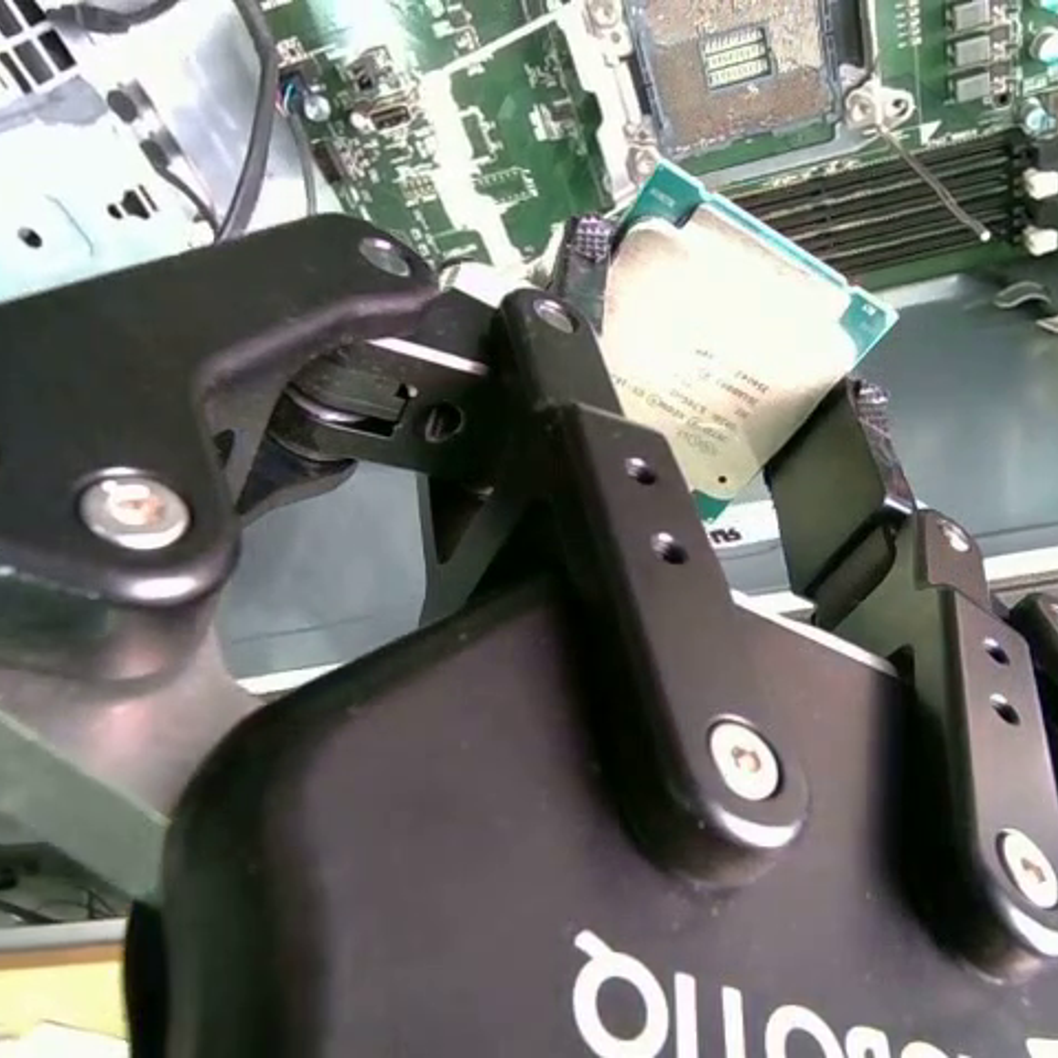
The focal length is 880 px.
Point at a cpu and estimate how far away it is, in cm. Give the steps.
Pixel: (724, 353)
Opposite edges: (586, 220), (806, 420)
Apparent span = sqrt((806 - 586)**2 + (420 - 220)**2) = 297 px
True span ~ 5.2 cm
Depth = focal length * true span / apparent span = 880 * 5.2 / 297 = 15.4 cm
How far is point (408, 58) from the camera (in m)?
0.27
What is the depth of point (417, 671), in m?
0.07
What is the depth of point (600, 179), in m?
0.29
